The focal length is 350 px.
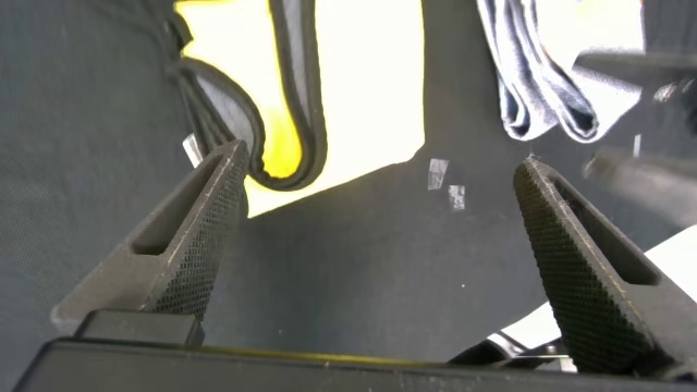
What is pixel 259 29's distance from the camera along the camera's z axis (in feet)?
0.73

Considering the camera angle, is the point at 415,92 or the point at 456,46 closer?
the point at 415,92

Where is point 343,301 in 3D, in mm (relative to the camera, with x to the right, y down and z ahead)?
(2, 92, 305)

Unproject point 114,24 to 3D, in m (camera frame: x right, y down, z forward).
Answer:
(-0.133, -0.100, 0.204)

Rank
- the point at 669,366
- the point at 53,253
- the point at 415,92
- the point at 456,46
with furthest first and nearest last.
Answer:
the point at 456,46 > the point at 415,92 > the point at 53,253 > the point at 669,366

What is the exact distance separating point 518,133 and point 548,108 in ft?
0.11

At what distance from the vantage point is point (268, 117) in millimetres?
225

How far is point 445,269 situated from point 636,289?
288 mm

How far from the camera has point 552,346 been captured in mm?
508

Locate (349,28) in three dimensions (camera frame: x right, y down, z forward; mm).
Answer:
(5, -114, 241)

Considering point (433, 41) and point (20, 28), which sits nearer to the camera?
point (20, 28)

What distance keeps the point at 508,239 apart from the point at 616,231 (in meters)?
0.32

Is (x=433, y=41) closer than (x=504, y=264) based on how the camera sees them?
Yes

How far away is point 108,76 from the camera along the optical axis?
0.679 ft

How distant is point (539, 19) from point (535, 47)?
0.081 ft

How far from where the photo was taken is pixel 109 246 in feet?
0.72

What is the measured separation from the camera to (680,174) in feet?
0.43

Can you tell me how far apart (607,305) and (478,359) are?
16.65 inches

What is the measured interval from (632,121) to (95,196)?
60.1 centimetres

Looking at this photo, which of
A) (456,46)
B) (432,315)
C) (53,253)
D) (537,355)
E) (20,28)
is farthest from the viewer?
(537,355)

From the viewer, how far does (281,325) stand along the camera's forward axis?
0.924 feet

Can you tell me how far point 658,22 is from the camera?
460 mm

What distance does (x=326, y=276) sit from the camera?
293mm
